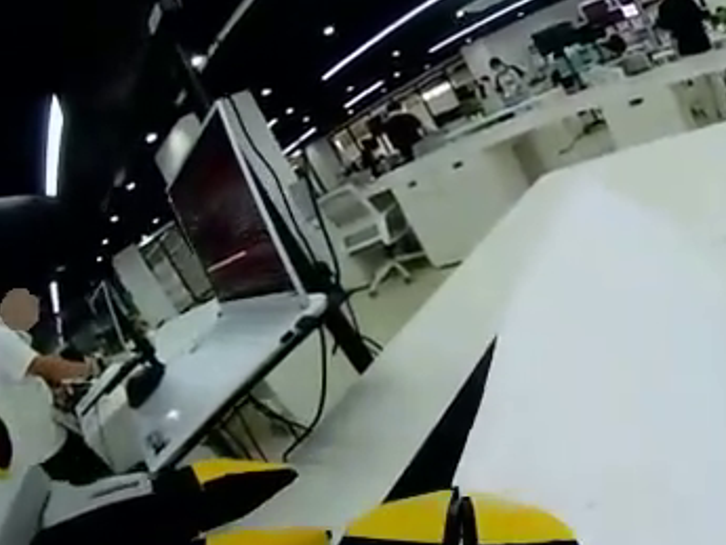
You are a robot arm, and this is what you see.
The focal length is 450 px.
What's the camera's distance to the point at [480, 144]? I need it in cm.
It's 252.3 cm away.
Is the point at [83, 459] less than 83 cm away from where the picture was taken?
no
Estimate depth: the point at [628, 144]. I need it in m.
The depth is 1.902 m.
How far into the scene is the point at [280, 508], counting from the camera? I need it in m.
I'd estimate 0.404 m.
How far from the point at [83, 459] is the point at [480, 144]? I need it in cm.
It comes to 258.2 cm.
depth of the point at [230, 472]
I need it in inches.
About 7.2 in.
